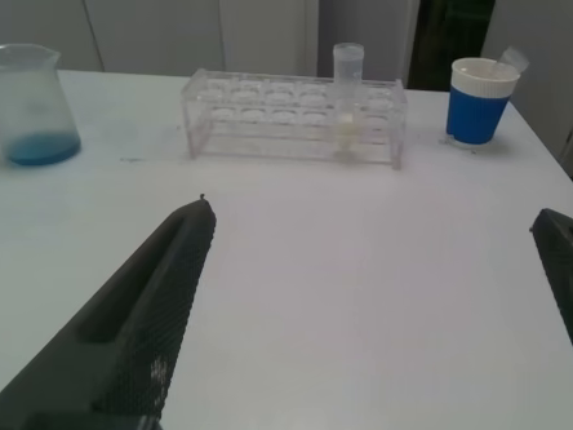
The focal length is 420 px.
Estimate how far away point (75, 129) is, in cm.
46.3
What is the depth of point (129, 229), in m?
0.375
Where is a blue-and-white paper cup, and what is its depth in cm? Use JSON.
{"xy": [484, 83], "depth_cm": 46.2}
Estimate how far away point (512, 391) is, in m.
0.274
